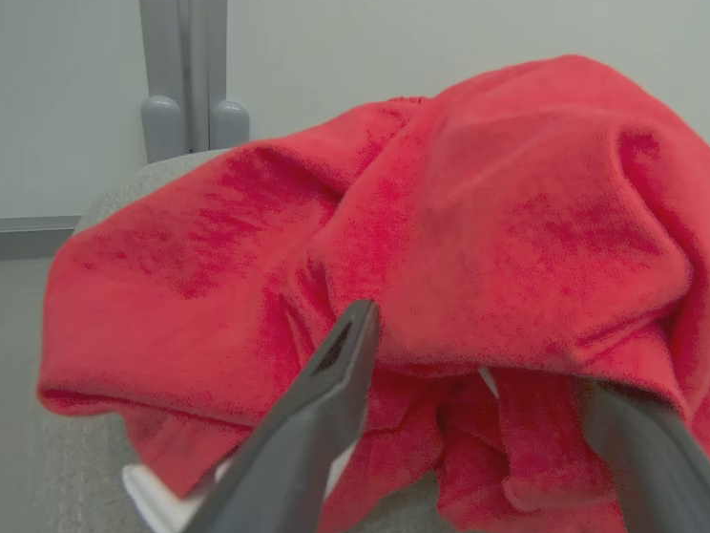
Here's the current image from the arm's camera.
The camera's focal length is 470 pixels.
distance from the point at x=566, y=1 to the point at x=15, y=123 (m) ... 0.617
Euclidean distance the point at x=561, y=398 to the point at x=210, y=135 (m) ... 0.545
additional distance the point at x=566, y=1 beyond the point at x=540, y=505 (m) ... 0.456
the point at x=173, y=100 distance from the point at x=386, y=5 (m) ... 0.247
